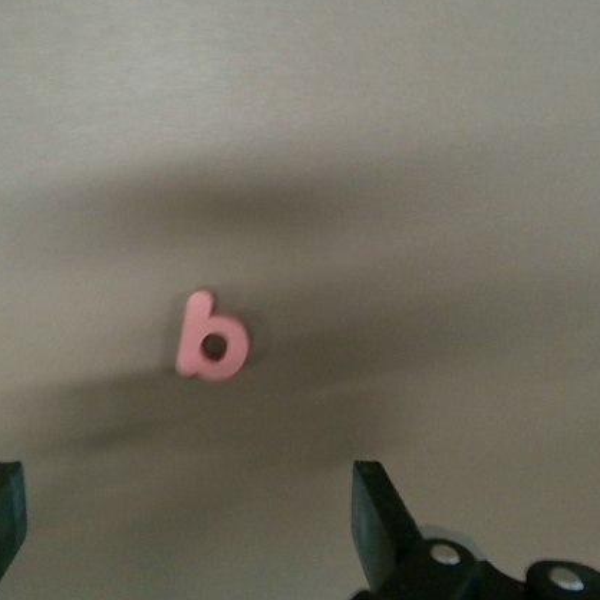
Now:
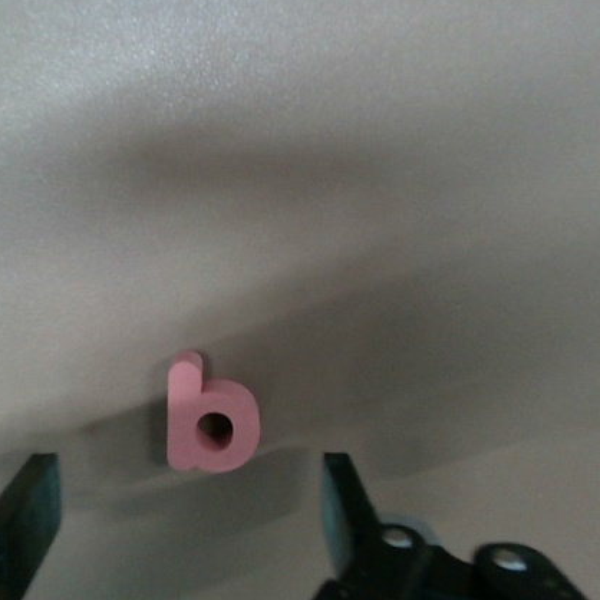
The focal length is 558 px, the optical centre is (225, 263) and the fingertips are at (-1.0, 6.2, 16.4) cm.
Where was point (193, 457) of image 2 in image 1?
[195, 365]
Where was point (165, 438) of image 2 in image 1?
[177, 348]
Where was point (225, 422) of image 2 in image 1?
[222, 341]
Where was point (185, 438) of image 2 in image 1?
[192, 350]
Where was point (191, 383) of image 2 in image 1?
[202, 310]
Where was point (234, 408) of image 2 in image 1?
[231, 332]
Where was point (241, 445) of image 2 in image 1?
[232, 361]
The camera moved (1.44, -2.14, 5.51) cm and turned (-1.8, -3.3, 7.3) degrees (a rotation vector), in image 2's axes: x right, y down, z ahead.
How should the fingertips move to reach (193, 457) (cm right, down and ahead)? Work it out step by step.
In image 1: (195, 365)
Lens distortion: small
With the camera's turn undone = (195, 365) rotated by (1.8, 3.3, -7.3) degrees = (239, 348)
Disparity in y = 348 − 457 = -109 px
Pixels from centre = 348 − 263 = 85 px
Depth = (focal length × move down − pixels from centre × move ahead) ÷ disparity = (558 × (-2.14) − 85 × 5.51) ÷ (-109) = (-1194.12 − 468.35) ÷ (-109) = -1662.47 ÷ (-109) = 15.3 cm
Right of the camera = (x − centre x) × depth ÷ focal length = (193 − 225) × 15.3 ÷ 558 = -0.9 cm
Down from the camera = (y − centre y) × depth ÷ focal length = (457 − 263) × 15.3 ÷ 558 = 5.3 cm
Offset = (right, down, depth) − fingertips = (-0.9, 5.3, 15.3) − (-1.0, 6.2, 16.4) = (0.1, -0.9, -1.1) cm
If I closed now, would that point be between the fingertips? maybe
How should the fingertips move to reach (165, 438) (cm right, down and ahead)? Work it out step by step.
In image 1: (177, 348)
Lens distortion: small
With the camera's turn undone = (177, 348) rotated by (1.8, 3.3, -7.3) degrees = (219, 333)
Disparity in y = 333 − 438 = -105 px
Pixels from centre = 333 − 263 = 70 px
Depth = (focal length × move down − pixels from centre × move ahead) ÷ disparity = (558 × (-2.14) − 70 × 5.51) ÷ (-105) = (-1194.12 − 385.7) ÷ (-105) = -1579.82 ÷ (-105) = 15.0 cm
Right of the camera = (x − centre x) × depth ÷ focal length = (165 − 225) × 15.0 ÷ 558 = -1.6 cm
Down from the camera = (y − centre y) × depth ÷ focal length = (438 − 263) × 15.0 ÷ 558 = 4.7 cm
Offset = (right, down, depth) − fingertips = (-1.6, 4.7, 15.0) − (-1.0, 6.2, 16.4) = (-0.6, -1.5, -1.4) cm
If I closed now, would that point be between the fingertips? maybe
